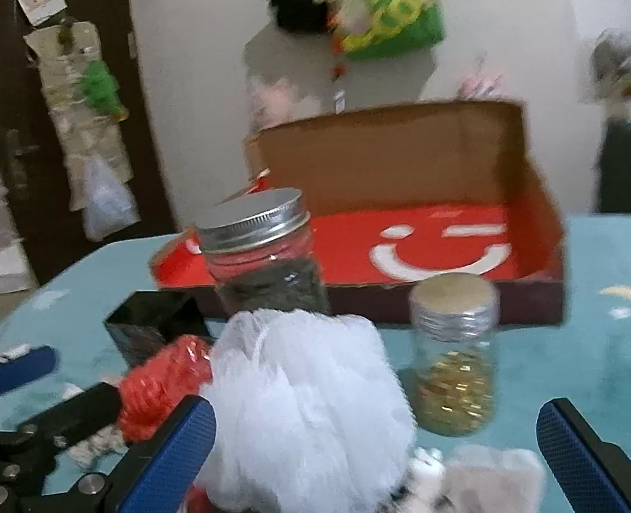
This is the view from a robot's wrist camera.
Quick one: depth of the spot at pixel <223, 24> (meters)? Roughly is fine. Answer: 1.34 m
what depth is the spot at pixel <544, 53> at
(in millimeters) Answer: 981 mm
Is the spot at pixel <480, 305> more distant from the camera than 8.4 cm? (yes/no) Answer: yes
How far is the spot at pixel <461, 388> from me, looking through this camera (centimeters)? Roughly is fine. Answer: 18 cm
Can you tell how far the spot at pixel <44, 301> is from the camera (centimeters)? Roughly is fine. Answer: 53 cm
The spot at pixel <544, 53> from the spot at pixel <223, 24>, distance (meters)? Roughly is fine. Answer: 1.18 m
